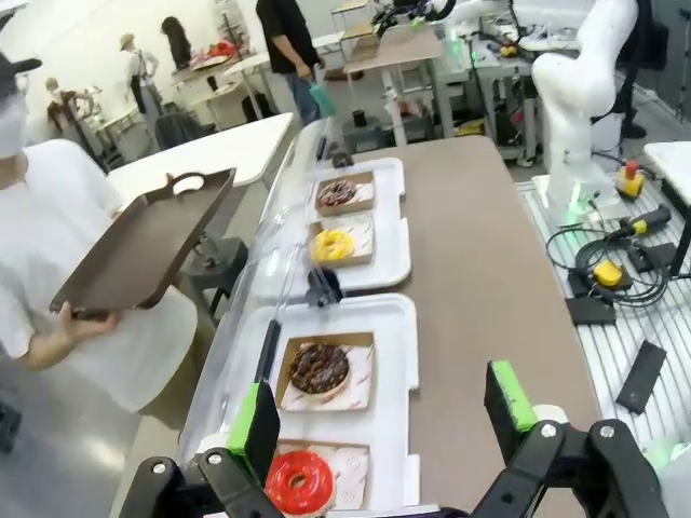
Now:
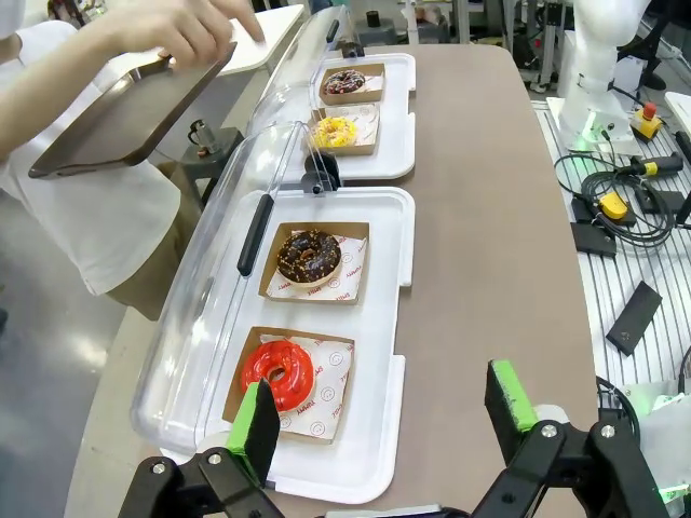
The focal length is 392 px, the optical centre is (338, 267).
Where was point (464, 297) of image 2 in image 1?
[470, 391]
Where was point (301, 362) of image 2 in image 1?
[320, 468]
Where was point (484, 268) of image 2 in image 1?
[486, 360]
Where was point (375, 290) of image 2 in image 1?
[384, 396]
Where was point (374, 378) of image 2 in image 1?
[390, 478]
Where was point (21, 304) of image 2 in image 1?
[34, 408]
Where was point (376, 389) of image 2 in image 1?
[393, 488]
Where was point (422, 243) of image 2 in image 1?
[426, 344]
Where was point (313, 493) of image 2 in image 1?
out of view
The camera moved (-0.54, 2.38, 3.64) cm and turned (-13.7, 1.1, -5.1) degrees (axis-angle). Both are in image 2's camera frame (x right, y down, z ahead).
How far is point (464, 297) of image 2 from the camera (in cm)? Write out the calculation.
In image 1: (470, 391)
Lens distortion: too large to triangulate
Depth by eye ≈ 53.0 cm
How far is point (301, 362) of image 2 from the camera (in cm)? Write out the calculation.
In image 1: (320, 468)
Lens distortion: too large to triangulate
Depth by eye ≈ 44.7 cm
